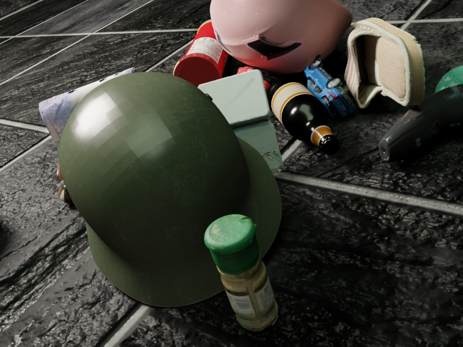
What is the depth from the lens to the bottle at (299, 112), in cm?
64.2
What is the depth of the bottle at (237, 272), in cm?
40.0
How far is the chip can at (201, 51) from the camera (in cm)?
90.8
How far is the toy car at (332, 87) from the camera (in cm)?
69.8
